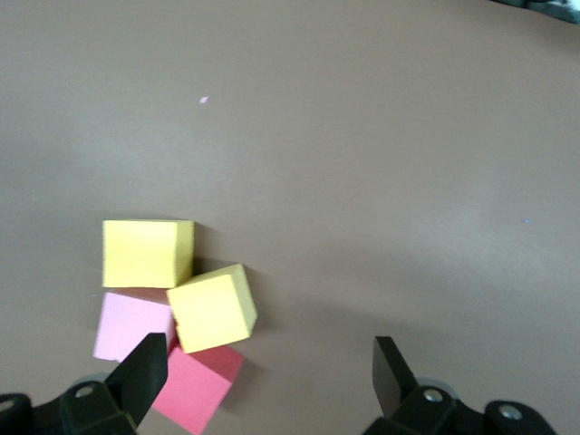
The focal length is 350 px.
For a person standing where the camera is and facing the same way, which hand, left or right, is nearer to the red-pink block near (202,376)?
Answer: left
Scrolling through this picture from its lower end, which of the red-pink block near (202,376) or the yellow foam cube near (146,253) do you come across first?
Answer: the red-pink block
